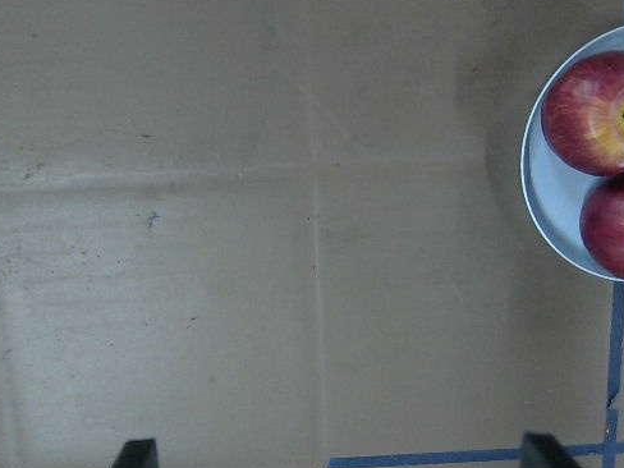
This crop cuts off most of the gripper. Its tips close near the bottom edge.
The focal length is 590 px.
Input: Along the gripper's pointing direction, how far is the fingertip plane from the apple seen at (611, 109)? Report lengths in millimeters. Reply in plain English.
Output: Counting only the direction the gripper points, the apple seen at (611, 109) is ahead of the jaw tips by 214 mm.
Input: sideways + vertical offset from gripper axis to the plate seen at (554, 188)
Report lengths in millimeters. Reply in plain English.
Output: Aligning the claw with the plate seen at (554, 188) in the gripper's own frame takes 177 mm to the right and 65 mm up.
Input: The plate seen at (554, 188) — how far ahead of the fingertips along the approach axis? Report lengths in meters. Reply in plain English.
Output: Measured along the approach axis, the fingertips are short of the plate seen at (554, 188) by 0.281 m.
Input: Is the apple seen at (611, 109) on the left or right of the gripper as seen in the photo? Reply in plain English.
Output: In the photo, the apple seen at (611, 109) is found to the right of the gripper.
